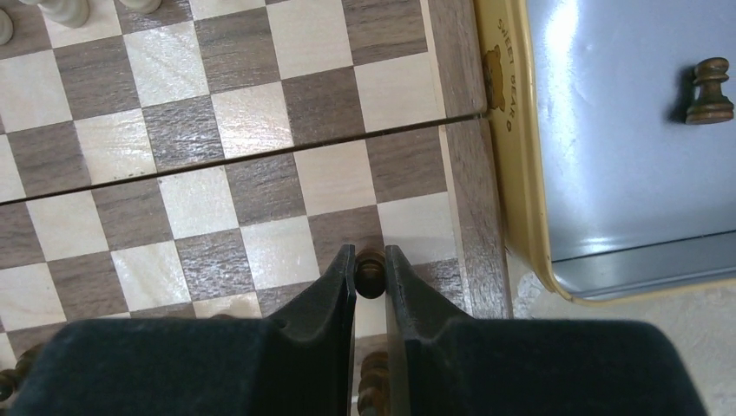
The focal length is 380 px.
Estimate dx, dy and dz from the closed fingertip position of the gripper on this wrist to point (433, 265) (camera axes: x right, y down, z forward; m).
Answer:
(0.027, 0.007, 0.016)

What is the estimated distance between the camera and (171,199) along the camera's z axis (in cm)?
16.3

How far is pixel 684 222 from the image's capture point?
18.3 cm

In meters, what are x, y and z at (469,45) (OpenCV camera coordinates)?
(0.038, -0.068, 0.150)

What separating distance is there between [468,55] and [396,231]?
0.08 meters

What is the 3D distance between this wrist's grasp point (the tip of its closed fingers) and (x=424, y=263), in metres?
0.03

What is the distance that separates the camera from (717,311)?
193 mm

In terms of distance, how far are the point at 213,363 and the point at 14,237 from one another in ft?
0.66

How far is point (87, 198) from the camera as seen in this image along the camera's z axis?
0.539 ft

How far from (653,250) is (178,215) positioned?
226 millimetres

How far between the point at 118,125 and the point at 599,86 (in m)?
0.21

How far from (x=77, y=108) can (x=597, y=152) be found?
23.4 cm

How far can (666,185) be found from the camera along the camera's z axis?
0.18 m

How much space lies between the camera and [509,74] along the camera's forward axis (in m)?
0.14

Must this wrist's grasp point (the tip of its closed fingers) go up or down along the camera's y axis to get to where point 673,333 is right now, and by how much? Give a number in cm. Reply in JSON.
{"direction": "down", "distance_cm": 4.8}

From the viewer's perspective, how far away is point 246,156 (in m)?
0.16

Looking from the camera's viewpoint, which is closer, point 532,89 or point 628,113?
point 532,89

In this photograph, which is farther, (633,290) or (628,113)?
(628,113)

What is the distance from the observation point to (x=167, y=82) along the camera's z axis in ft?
0.51

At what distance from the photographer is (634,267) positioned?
0.562ft

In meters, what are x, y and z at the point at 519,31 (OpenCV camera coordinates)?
(0.048, -0.060, 0.124)

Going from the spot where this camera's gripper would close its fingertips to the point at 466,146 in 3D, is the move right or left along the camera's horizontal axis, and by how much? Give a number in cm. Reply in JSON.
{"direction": "right", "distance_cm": 4.0}

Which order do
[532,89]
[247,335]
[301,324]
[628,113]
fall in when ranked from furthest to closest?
1. [628,113]
2. [532,89]
3. [301,324]
4. [247,335]

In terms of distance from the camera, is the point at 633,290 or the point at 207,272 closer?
the point at 633,290

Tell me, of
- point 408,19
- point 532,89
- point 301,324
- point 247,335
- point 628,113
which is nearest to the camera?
point 247,335

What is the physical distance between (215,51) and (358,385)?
5.91 inches

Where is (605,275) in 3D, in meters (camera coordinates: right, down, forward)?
(0.105, 0.028, 0.170)
